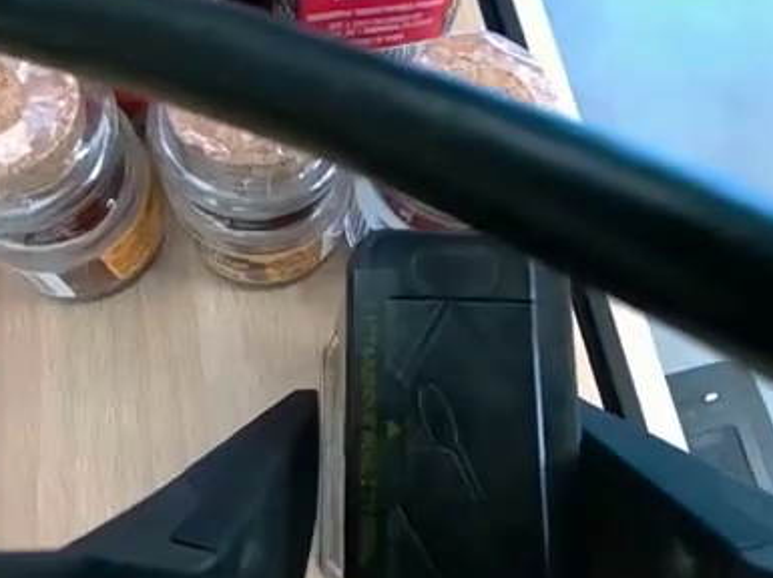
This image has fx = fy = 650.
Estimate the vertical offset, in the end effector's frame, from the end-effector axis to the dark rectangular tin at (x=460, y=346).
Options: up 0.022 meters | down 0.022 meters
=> up 0.022 meters
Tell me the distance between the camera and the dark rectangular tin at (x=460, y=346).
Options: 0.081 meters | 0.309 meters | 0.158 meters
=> 0.081 meters
